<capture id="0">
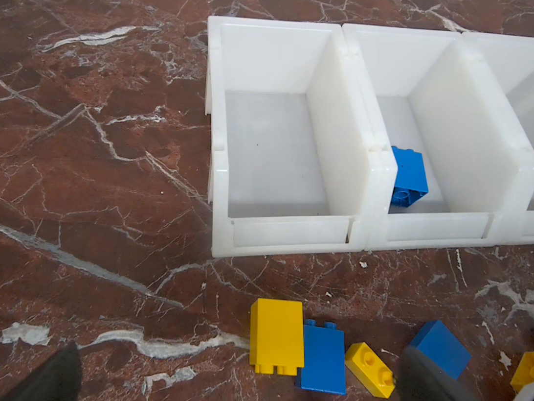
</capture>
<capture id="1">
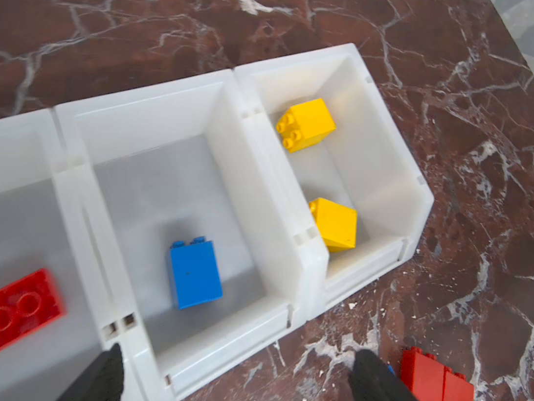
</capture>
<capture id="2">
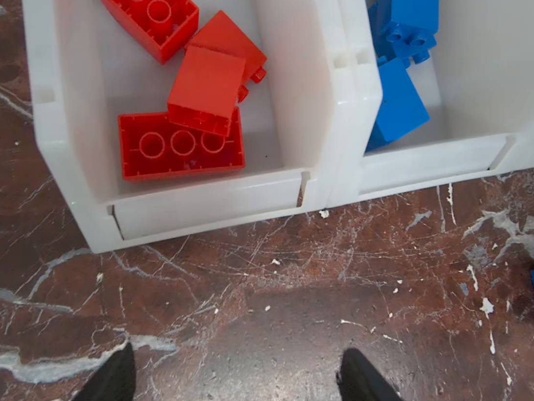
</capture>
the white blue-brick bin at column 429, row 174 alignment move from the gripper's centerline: 11 centimeters to the right; 1 centimeter up
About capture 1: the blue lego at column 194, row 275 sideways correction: 3 centimeters to the left
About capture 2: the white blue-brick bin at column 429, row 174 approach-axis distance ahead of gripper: 10 centimeters
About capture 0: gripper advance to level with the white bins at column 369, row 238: 14 centimeters
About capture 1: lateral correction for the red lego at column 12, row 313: left
